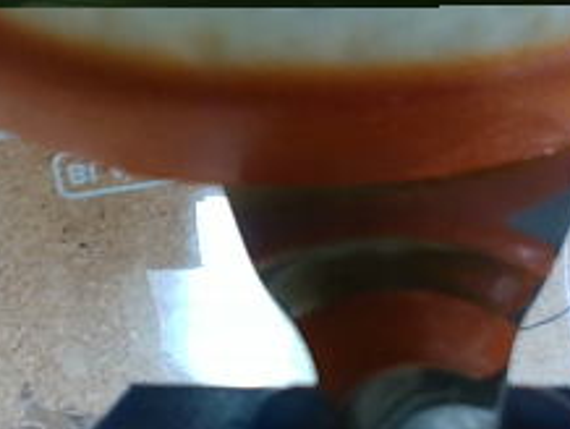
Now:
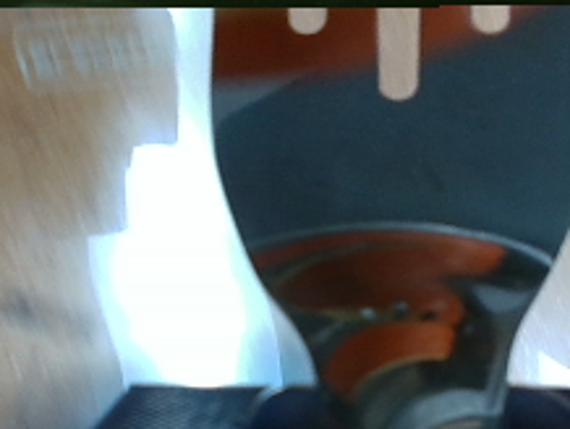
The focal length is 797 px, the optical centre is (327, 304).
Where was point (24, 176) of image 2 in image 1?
[78, 293]
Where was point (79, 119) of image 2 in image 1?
[132, 234]
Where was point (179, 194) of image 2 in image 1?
[231, 303]
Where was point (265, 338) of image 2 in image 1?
out of view
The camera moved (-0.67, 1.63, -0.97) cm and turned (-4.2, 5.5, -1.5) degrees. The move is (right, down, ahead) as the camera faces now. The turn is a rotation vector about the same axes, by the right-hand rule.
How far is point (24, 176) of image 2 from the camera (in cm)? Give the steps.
Same point in image 1: (78, 293)
Lens distortion: small
Without the rotation = (78, 293) rotated by (4.2, -5.5, 1.5) degrees = (-9, 225)
Parallax in y = 225 − 176 = 49 px
Pixels from centre = 225 − 304 = -79 px
Depth = (focal length × move down − pixels from centre × move ahead) / parallax = (797 × 1.63 − (-79) × (-0.97)) / 49 = (1299.11 − 76.63) / 49 = 1222.48 / 49 = 24.9 cm
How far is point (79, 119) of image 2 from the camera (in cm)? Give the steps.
Same point in image 1: (132, 234)
Lens distortion: small
Without the rotation = (132, 234) rotated by (4.2, -5.5, 1.5) degrees = (49, 165)
Parallax in y = 165 − 119 = 46 px
Pixels from centre = 165 − 304 = -139 px
Depth = (focal length × move down − pixels from centre × move ahead) / parallax = (797 × 1.63 − (-139) × (-0.97)) / 46 = (1299.11 − 134.83) / 46 = 1164.28 / 46 = 25.3 cm
